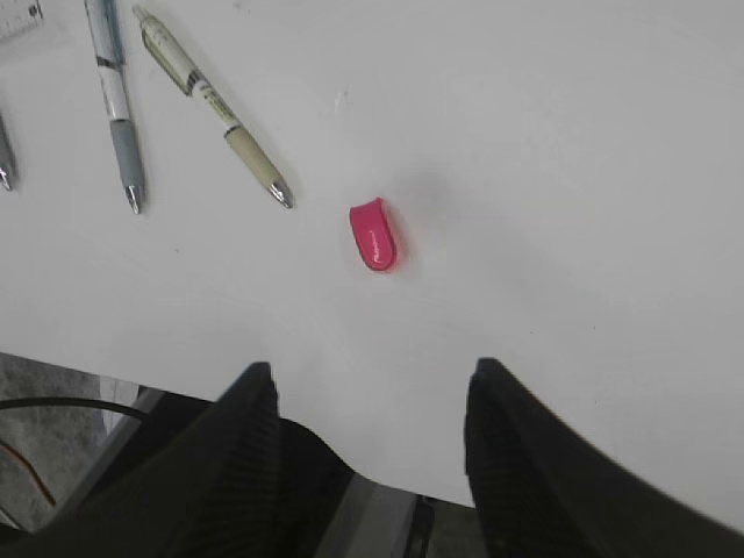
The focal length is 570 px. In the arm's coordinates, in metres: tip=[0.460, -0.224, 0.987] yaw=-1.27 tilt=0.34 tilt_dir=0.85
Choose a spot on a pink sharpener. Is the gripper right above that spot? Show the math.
Pink sharpener: at (374, 235)
Where the gripper would land: (428, 254)
Gap right in the image ~ -0.025 m
Gap up in the image ~ 0.014 m
Image right, in the arm's axes = (cos(yaw), sin(yaw)) = (cos(-1.27), sin(-1.27)) = (0.296, -0.955)
Image up, in the arm's axes = (-sin(yaw), cos(yaw)) = (0.955, 0.296)
Move = gap right * image right + gap up * image up = -0.025 * (0.296, -0.955) + 0.014 * (0.955, 0.296) = (0.006, 0.028) m
Goal = tip + move = (0.460, -0.224) + (0.006, 0.028) = (0.466, -0.196) m
Length of the move = sqrt(0.006**2 + 0.028**2) = 0.029 m
Lined up (within 0.02 m)? 0.029 >= 0.02, so no
